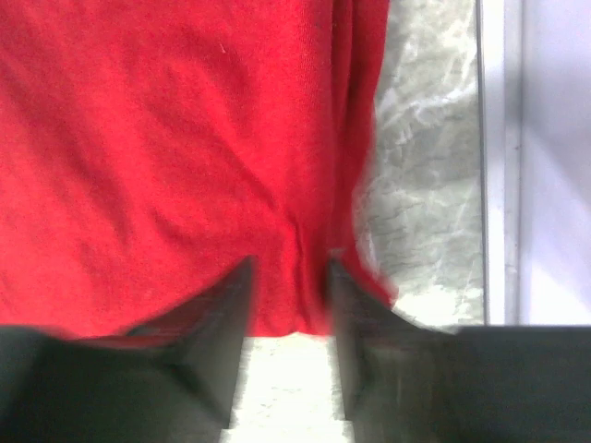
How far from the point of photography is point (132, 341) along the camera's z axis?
6.4cm

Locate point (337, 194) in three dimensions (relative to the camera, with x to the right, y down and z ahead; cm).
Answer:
(1.6, -1.2, 16.8)

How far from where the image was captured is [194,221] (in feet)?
0.593

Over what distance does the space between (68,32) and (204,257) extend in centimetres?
11.6

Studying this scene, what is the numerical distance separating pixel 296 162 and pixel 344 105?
0.106ft

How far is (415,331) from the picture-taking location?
0.076 m

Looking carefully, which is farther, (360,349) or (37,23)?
(37,23)

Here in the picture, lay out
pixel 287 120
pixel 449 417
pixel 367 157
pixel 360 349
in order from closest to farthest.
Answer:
pixel 449 417 → pixel 360 349 → pixel 287 120 → pixel 367 157

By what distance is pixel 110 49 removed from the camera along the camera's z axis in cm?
15.4

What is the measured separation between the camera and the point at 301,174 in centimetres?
15.6

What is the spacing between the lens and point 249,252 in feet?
0.604

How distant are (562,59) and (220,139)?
147mm

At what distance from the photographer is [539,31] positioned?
149mm

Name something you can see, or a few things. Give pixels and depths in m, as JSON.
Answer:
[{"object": "t-shirt", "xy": [166, 138], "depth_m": 0.168}]

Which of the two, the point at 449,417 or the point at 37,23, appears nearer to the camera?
the point at 449,417

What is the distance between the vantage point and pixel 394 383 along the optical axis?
51 mm

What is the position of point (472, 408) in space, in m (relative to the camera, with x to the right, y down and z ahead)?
(0.014, 0.016, 0.031)

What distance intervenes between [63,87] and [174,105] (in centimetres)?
5.0
